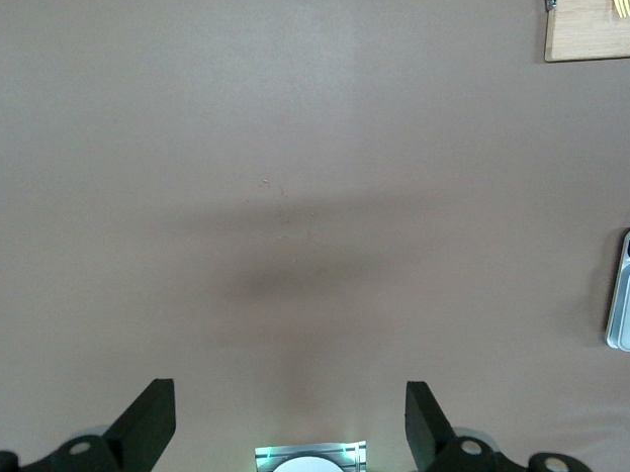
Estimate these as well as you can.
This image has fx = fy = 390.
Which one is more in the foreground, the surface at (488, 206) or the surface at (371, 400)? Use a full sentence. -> For the surface at (488, 206) versus the surface at (371, 400), closer to the camera is the surface at (488, 206).
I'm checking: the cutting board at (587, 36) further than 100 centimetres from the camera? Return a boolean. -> false
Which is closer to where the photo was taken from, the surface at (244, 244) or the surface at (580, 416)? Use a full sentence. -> Of the two, the surface at (244, 244) and the surface at (580, 416), the one nearest the camera is the surface at (244, 244).
